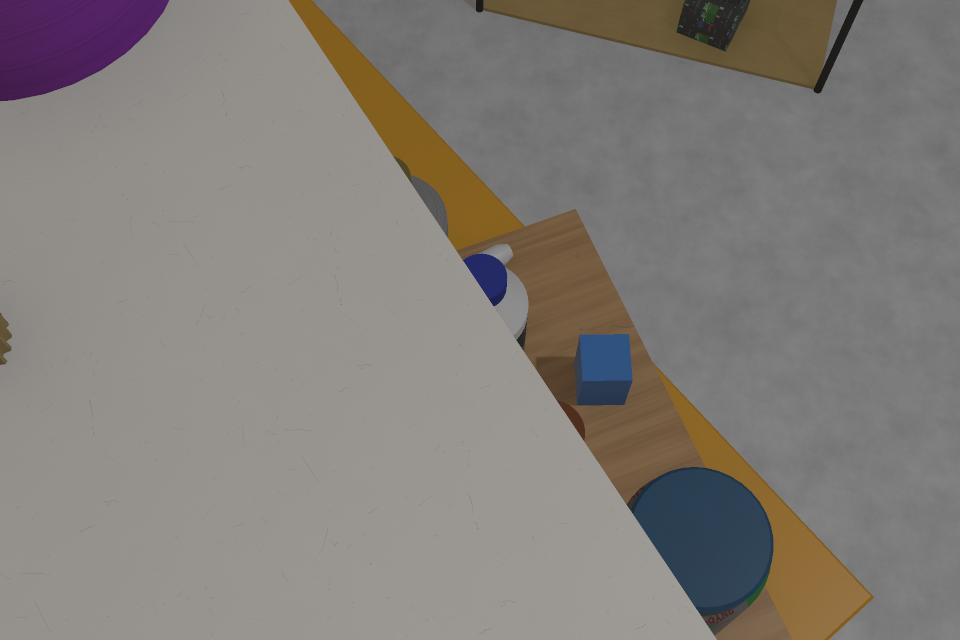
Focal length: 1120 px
1. What depth does the camera see the jar @ (x=708, y=538) at (inches)? A rough figure will do.
roughly 23in
2. What depth does the camera see the spot at pixel (x=607, y=399) at (inches)? A rough figure will do.
roughly 29in
3. What depth does the camera see the block @ (x=603, y=369) at (inches)? A rough figure will do.
roughly 28in
